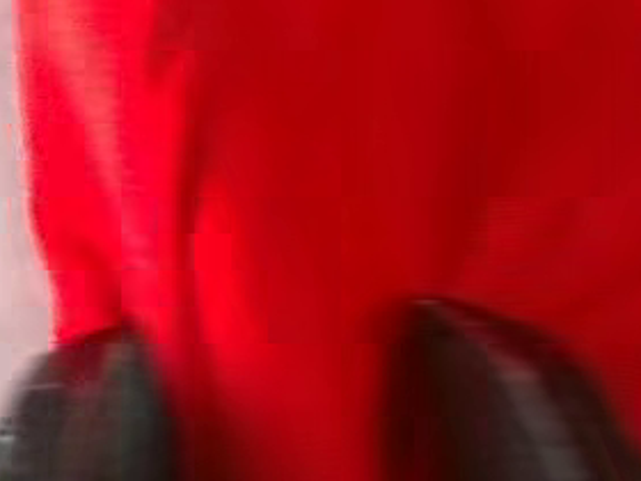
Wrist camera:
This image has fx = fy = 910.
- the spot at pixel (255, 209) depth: 85 millimetres.
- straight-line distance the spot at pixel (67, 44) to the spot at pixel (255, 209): 24 millimetres.
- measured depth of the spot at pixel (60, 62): 85 millimetres.
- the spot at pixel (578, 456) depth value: 69 millimetres.
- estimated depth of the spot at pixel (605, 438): 71 millimetres.
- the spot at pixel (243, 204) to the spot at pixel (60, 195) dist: 18 millimetres.
